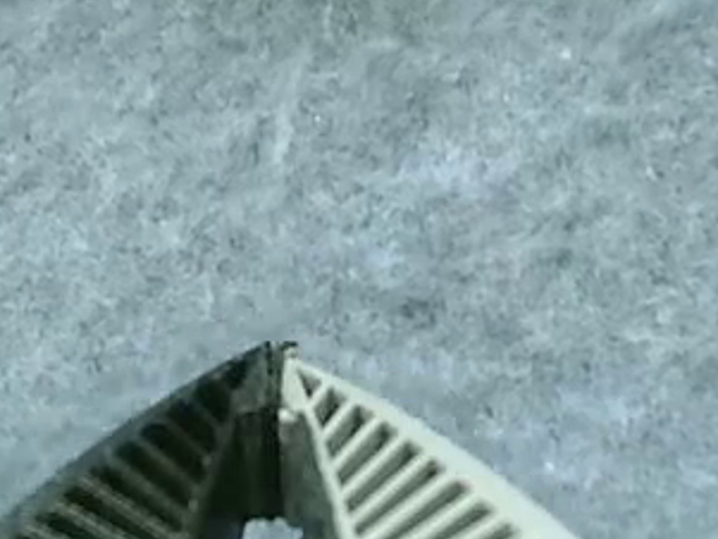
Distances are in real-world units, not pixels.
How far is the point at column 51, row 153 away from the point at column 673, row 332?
Straight line: 10.2 cm.
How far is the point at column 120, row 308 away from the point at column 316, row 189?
Straight line: 3.6 cm.
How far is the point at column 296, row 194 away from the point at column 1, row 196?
Straight line: 5.1 cm.
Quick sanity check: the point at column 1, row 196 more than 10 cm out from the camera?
Yes
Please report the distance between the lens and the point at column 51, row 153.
I'd say 17.7 cm.
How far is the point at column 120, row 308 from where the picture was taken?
It's roughly 16.7 cm from the lens.
